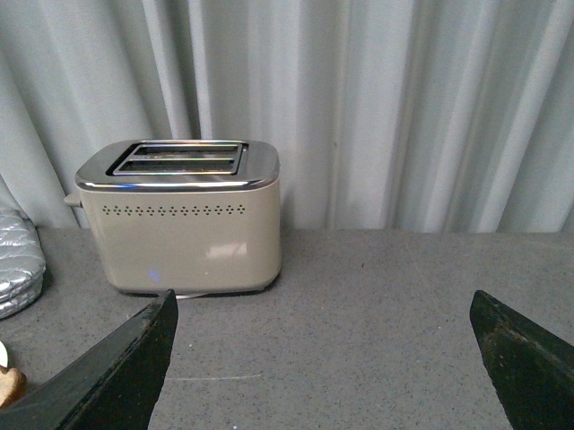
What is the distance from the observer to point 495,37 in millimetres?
512

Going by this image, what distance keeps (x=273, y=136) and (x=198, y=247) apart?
10.66 inches

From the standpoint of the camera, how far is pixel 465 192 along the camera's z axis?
667 mm

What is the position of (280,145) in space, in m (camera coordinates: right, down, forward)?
(-0.013, -0.130, 0.629)

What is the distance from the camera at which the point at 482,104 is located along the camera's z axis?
580 mm

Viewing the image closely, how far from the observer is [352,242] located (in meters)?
0.641

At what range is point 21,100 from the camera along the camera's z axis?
22.02 inches

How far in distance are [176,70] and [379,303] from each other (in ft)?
1.517

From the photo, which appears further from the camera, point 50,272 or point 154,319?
point 50,272

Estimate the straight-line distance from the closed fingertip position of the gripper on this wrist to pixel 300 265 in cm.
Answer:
48.0

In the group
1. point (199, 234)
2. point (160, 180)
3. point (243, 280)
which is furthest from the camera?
point (243, 280)

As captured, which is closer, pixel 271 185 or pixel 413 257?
pixel 271 185

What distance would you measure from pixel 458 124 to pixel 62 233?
721mm

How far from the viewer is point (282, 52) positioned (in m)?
0.542

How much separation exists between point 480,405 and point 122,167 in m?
0.491

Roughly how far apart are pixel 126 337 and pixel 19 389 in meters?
0.390

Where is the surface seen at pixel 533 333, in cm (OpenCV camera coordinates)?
(5.5, 2.6, 7.9)

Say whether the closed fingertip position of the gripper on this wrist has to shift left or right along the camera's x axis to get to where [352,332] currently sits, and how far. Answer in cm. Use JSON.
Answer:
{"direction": "right", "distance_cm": 7.4}

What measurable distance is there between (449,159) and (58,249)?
0.689 metres

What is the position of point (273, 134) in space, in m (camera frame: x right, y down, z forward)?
(-0.024, -0.150, 0.630)

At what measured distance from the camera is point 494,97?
1.895ft

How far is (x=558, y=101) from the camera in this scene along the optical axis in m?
0.563

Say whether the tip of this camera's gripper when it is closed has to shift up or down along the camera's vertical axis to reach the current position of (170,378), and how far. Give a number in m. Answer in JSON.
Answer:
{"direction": "down", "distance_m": 0.154}

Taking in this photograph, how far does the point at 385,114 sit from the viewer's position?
1.841ft

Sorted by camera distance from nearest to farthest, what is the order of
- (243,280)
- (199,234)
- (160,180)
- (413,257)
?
(160,180), (199,234), (243,280), (413,257)

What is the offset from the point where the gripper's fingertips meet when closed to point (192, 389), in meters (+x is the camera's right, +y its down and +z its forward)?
(-0.110, 0.161, 0.282)

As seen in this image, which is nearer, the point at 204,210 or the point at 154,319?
the point at 154,319
